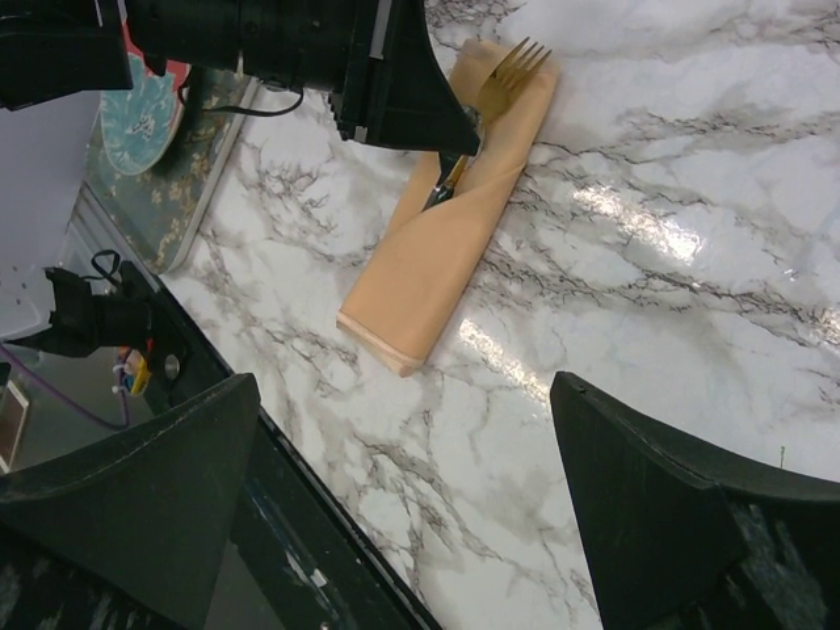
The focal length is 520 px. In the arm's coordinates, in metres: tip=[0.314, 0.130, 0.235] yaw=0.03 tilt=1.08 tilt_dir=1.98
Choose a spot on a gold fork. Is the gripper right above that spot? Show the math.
Gold fork: at (505, 84)
Where the gripper would land: (606, 371)
Error right in the picture ≈ -0.047 m
Error up in the picture ≈ 0.191 m
Picture right, in the arm's axes = (cos(yaw), sin(yaw)) = (cos(0.03), sin(0.03)) = (1.000, 0.030)
Picture up, in the arm's axes = (-sin(yaw), cos(yaw)) = (-0.030, 1.000)
Move = error right × picture right + error up × picture up = -0.047 × (1.000, 0.030) + 0.191 × (-0.030, 1.000) = (-0.053, 0.190) m
Target = tip + move = (0.314, 0.130) + (-0.053, 0.190) = (0.261, 0.320) m
Distance to move = √((-0.053)² + 0.190²) = 0.197 m
Lined up (within 0.02 m)? 0.197 ≥ 0.02, so no
